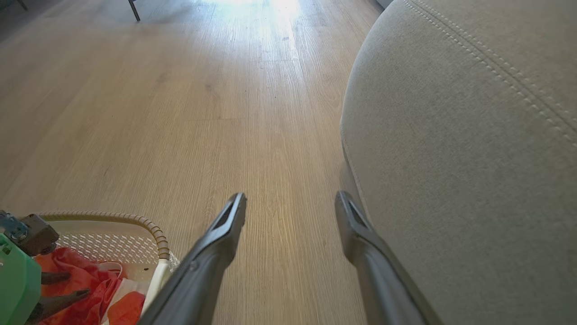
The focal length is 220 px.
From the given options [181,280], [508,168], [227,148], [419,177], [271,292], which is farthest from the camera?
[227,148]

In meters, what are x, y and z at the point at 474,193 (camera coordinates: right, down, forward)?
(0.123, 0.020, 0.145)

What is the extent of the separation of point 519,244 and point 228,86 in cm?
72.8

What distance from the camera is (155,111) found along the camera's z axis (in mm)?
639

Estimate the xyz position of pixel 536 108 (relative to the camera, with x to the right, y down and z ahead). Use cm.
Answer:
(13.7, -3.0, 11.7)

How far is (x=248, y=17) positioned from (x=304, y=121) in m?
0.766

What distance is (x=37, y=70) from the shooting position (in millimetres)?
802

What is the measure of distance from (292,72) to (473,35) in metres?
0.646

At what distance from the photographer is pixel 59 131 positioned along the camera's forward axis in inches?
23.58

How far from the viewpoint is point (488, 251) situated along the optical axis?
0.441ft

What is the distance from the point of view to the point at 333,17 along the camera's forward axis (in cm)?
105.1

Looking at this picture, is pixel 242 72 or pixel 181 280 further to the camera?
pixel 242 72

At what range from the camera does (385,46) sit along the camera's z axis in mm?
247

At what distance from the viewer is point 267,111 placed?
0.632 metres

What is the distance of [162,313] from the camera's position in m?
0.059

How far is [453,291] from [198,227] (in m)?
0.394

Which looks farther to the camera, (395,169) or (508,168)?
(395,169)

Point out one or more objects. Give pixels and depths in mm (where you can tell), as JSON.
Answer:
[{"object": "basket", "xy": [155, 234], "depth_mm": 281}, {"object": "dark furniture leg", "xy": [133, 9]}]
